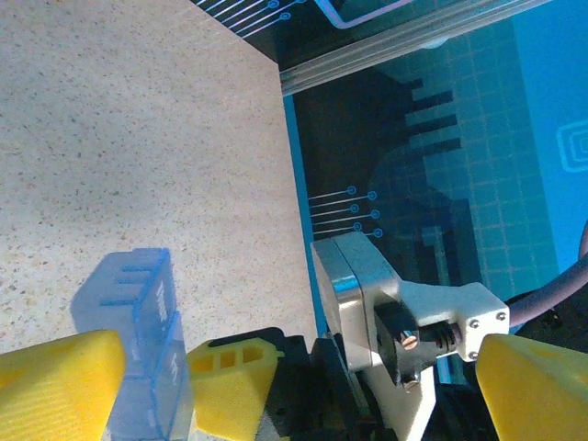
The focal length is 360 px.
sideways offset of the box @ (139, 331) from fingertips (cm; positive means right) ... -5
